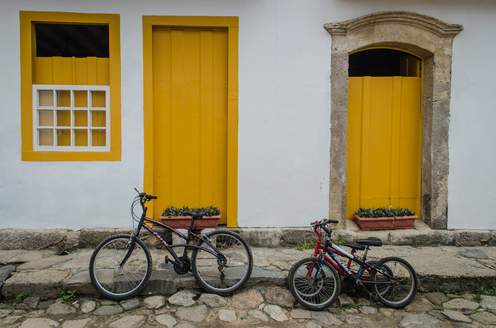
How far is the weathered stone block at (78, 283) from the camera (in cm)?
326.0
